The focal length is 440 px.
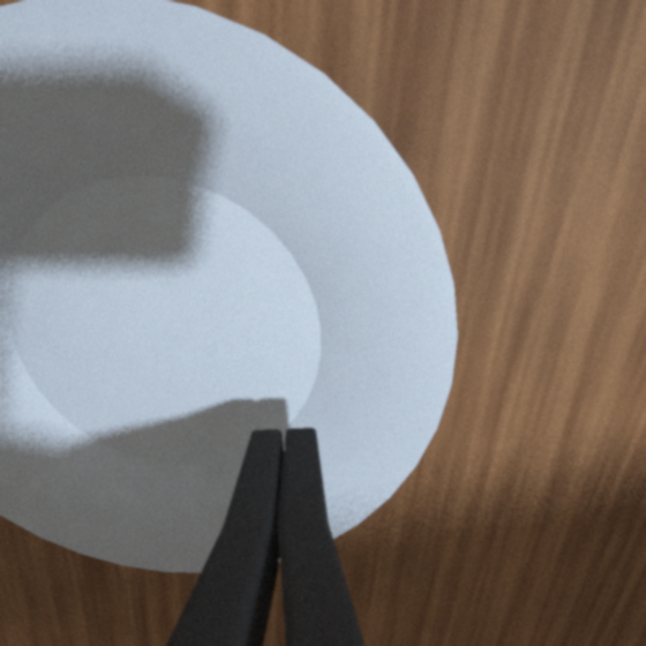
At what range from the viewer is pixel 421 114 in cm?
10.0

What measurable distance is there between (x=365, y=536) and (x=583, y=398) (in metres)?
0.082

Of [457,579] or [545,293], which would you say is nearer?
[545,293]

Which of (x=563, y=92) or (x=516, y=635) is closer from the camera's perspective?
(x=563, y=92)

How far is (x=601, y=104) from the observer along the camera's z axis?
9.8cm

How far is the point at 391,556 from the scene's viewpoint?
152 millimetres

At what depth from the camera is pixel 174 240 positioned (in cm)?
10.9

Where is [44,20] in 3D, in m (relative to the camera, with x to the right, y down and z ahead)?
(-0.053, -0.057, 0.084)

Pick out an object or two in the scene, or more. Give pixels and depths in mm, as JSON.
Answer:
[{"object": "plate", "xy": [200, 279], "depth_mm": 112}]

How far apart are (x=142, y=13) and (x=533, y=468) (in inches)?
5.99

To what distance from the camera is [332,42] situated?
3.76 inches

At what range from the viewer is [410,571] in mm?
154

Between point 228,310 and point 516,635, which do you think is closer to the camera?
point 228,310

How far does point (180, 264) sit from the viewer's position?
0.364 feet

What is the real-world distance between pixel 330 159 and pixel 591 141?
2.39 inches

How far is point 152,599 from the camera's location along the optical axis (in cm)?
16.4

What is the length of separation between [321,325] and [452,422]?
1.99 inches

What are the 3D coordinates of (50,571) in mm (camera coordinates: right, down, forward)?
(-99, 90, 160)
